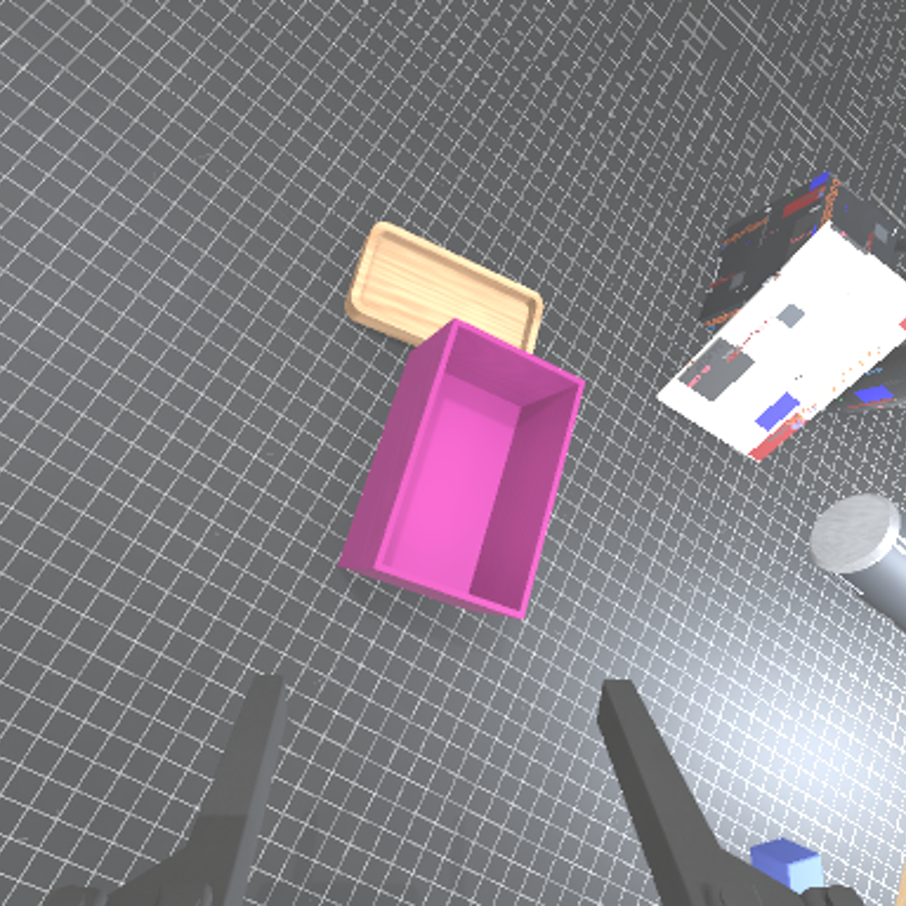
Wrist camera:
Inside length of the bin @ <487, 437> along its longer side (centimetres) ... 13
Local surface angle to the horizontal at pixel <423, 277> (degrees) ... 0
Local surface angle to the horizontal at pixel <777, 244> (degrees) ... 90
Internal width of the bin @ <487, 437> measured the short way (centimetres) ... 8
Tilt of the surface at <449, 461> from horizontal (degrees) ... 0
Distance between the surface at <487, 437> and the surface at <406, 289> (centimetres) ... 10
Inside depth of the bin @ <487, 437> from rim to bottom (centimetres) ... 6
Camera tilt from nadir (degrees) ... 25
